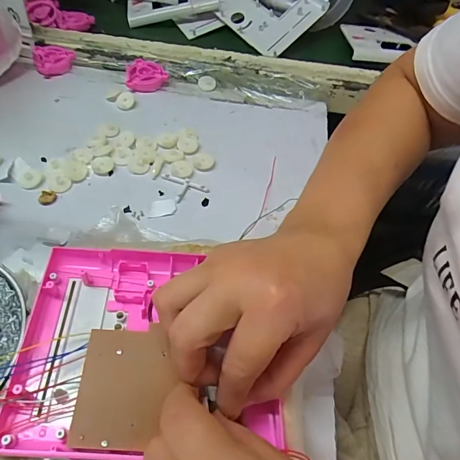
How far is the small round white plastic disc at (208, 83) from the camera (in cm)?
49.1
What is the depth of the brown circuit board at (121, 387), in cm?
22.4
